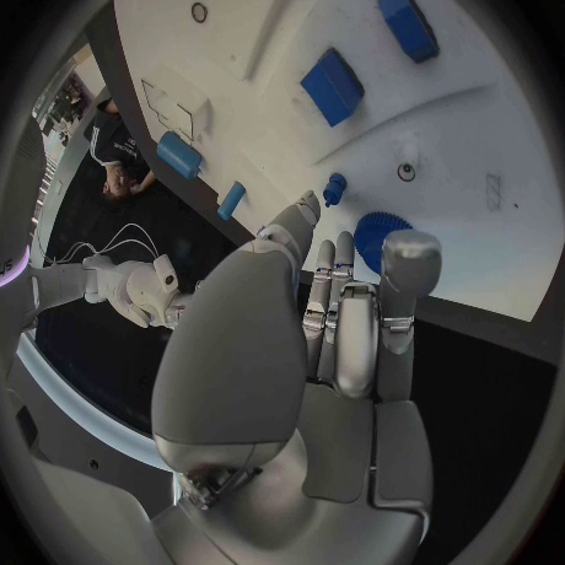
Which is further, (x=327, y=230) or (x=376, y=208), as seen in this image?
(x=327, y=230)

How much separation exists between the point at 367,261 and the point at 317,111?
10.7 cm

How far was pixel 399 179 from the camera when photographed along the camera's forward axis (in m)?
0.08

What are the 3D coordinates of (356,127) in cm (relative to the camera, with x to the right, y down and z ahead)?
(3.7, -6.3, 6.5)

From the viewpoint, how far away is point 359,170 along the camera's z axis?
3.69 inches

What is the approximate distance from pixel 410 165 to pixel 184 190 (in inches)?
21.20

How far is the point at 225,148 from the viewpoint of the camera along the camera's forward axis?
0.15m

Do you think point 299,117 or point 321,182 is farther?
point 321,182

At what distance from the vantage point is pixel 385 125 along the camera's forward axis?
61 mm

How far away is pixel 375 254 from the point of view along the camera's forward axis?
12.7 cm

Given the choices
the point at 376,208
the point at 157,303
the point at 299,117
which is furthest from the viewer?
the point at 157,303

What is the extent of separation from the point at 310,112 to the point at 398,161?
0.05 m

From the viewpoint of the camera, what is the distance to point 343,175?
0.10 meters

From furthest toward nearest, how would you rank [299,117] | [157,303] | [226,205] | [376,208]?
[157,303], [226,205], [376,208], [299,117]

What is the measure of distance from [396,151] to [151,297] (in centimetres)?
35.2

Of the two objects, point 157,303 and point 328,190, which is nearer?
point 328,190

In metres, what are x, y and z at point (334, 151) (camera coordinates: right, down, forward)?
(0.034, -0.069, 0.093)

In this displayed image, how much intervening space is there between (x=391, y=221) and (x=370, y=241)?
0.02m

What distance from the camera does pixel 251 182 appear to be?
0.17 metres

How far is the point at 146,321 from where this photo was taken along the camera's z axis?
261mm

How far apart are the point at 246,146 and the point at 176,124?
0.08m

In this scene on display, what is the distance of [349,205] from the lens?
0.13 m

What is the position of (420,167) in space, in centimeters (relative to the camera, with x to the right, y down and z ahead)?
(7.5, -5.1, 6.3)
